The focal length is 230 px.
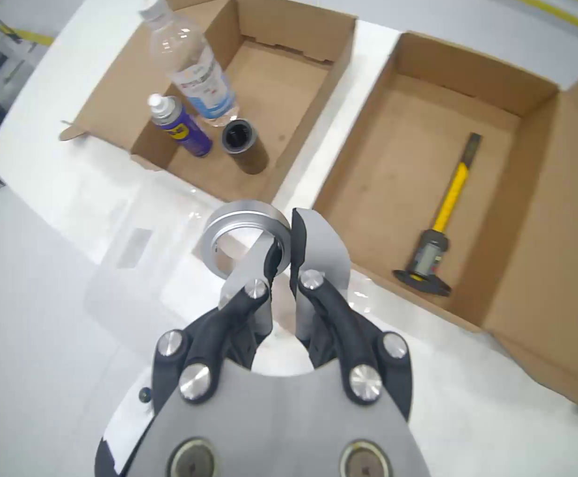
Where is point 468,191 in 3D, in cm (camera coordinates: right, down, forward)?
(24.5, -6.3, 29.9)

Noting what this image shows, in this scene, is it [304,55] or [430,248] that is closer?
[430,248]

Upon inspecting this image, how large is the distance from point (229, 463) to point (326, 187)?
0.27m

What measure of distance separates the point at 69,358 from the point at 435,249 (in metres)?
1.79

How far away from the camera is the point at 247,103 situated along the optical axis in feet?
1.21

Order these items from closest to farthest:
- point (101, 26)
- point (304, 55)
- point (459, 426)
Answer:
point (459, 426)
point (304, 55)
point (101, 26)

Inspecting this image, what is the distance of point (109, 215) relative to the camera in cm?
38.6

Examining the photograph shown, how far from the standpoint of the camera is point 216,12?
1.080 ft

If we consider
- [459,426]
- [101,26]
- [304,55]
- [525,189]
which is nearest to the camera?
[525,189]

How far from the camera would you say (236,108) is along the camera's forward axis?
14.06 inches

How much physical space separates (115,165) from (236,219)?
42.5 centimetres

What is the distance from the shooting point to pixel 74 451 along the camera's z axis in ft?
3.52

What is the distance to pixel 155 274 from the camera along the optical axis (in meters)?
0.35

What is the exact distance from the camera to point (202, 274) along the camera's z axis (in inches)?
13.47

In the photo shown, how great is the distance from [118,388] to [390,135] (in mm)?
1568

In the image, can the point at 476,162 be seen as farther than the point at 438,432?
Yes

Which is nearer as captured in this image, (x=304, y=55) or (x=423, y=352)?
(x=423, y=352)

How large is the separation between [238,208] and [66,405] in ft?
6.04

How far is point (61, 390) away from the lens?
3.739ft

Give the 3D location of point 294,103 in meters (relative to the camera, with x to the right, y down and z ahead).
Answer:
(0.009, -0.219, 0.354)

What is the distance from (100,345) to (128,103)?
1333 millimetres

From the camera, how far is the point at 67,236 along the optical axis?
1.298 feet

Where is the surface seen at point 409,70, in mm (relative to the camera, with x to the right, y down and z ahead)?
(184, -254, 322)
